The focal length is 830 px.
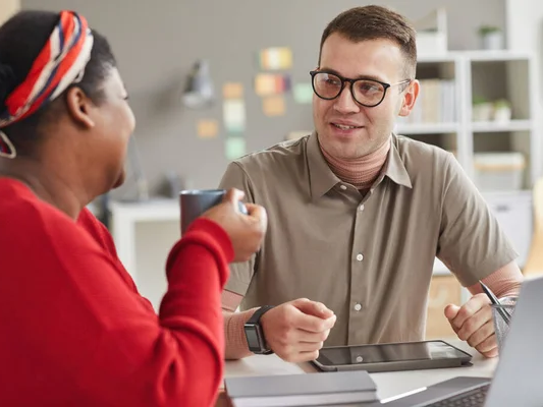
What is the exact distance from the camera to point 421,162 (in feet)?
6.53

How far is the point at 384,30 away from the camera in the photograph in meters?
1.89

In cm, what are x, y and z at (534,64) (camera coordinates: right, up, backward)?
(164, 87, -521)

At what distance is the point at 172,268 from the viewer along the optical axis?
108 centimetres

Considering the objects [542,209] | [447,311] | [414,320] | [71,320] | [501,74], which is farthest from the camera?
[501,74]

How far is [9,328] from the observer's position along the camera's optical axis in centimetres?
95

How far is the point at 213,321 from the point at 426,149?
1123mm

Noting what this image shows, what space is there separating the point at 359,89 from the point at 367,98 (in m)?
0.03

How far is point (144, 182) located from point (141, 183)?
6 cm

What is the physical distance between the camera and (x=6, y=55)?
1.02m

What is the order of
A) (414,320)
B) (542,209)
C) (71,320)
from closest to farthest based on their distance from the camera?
1. (71,320)
2. (414,320)
3. (542,209)

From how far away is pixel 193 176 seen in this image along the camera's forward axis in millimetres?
4923

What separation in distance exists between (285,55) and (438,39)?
0.90 metres

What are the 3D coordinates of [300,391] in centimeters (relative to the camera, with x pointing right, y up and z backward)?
(4, -28, -126)

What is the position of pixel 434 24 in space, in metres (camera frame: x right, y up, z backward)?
(0.92, 1.01, -4.70)

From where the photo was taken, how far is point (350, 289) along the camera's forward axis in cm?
188

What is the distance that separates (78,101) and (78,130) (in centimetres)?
4

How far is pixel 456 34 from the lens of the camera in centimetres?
518

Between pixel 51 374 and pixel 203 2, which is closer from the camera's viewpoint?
pixel 51 374

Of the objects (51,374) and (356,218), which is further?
(356,218)

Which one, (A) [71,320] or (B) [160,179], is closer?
(A) [71,320]

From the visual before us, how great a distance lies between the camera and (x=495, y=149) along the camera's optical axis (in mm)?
5139

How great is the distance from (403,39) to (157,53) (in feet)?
10.3
